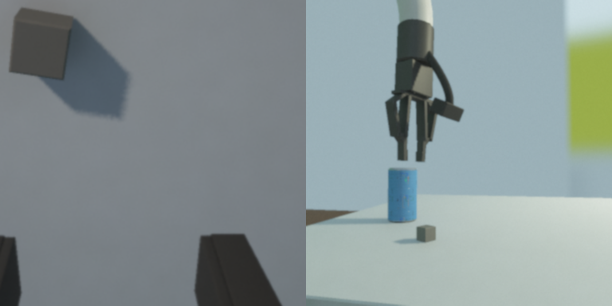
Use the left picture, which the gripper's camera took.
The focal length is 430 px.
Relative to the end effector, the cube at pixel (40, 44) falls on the left.
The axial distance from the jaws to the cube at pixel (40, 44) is 11.1 cm.
